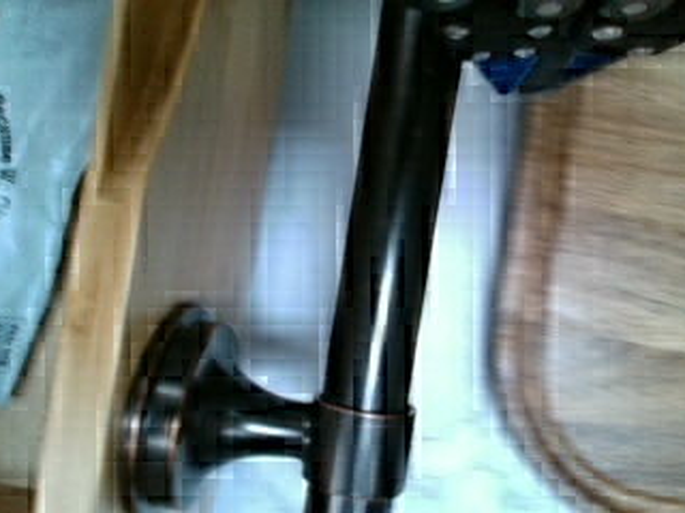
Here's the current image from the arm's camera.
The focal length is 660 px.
Prompt: What distance separates point (1,484) from the camera?
Response: about 9.8 in

Prompt: What's the depth to point (497,212)?
Response: about 9.3 in

Prompt: What is the direct line distance between point (1,484) and point (653,95)?
Response: about 10.6 in

Prompt: what depth is point (437,413) at
Response: about 9.4 in

Prompt: What is the depth value of point (585,120)?
Response: about 8.8 in

